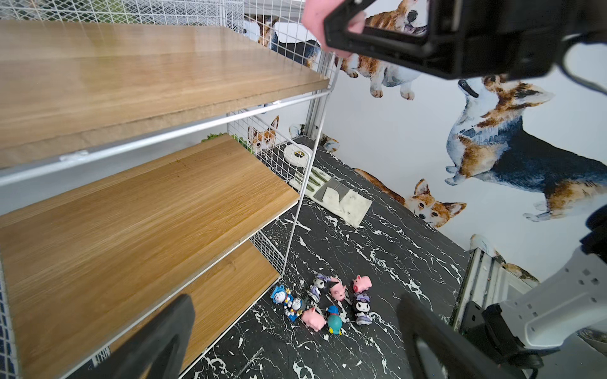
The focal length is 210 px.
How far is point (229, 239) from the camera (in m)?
0.255
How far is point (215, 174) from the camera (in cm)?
32.2
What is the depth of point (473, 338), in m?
0.440
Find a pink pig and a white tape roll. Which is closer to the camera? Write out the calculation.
Pink pig: at (313, 319), depth ≈ 41.7 cm
White tape roll: at (296, 159), depth ≈ 78.6 cm
Compare the depths: 41.7 < 78.6
Closer: pink pig
